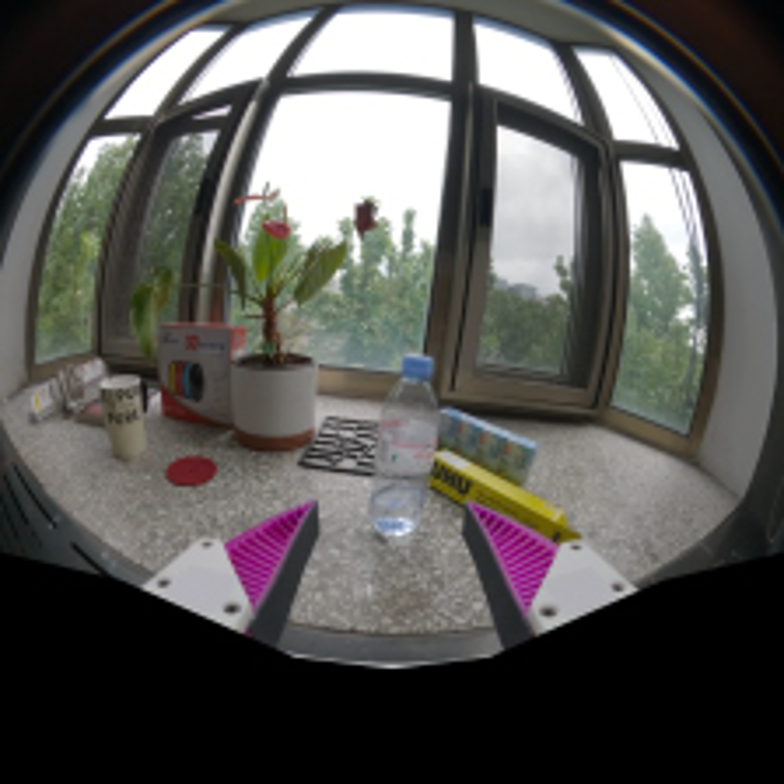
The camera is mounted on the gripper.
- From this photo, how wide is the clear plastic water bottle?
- about 6.0 centimetres
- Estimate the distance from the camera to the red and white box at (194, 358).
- about 53.2 centimetres
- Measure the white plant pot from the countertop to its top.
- about 14.7 centimetres
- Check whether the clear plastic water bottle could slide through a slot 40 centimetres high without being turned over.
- yes
